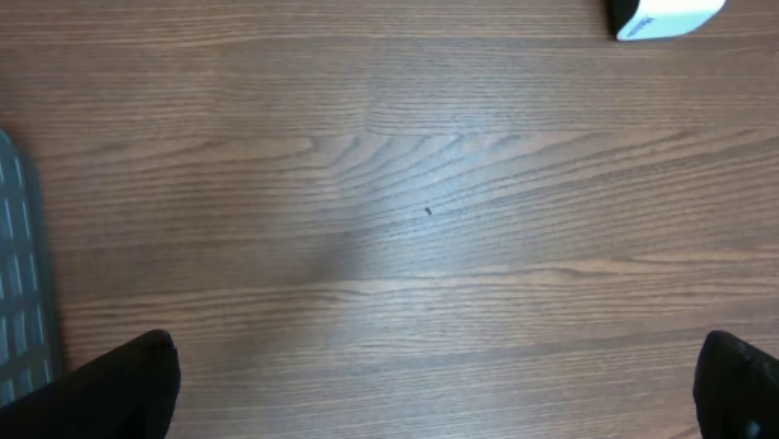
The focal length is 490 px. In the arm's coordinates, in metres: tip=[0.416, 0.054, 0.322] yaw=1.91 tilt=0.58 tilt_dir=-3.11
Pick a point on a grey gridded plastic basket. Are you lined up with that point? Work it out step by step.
Grey gridded plastic basket: at (0, 340)
Where the gripper would land: (350, 261)
Gap right in the picture ≈ -0.205 m
Gap up in the picture ≈ -0.040 m
Picture right, in the arm's axes = (cos(yaw), sin(yaw)) = (cos(1.91), sin(1.91)) = (-0.333, 0.943)
Picture up, in the arm's axes = (-sin(yaw), cos(yaw)) = (-0.943, -0.333)
Move = gap right × picture right + gap up × picture up = -0.205 × (-0.333, 0.943) + (-0.040) × (-0.943, -0.333) = (0.106, -0.180) m
Goal = tip + move = (0.416, 0.054) + (0.106, -0.180) = (0.522, -0.126) m
Distance to move = √(0.106² + (-0.180)²) = 0.209 m
Lined up (within 0.02 m)? 0.209 ≥ 0.02, so no
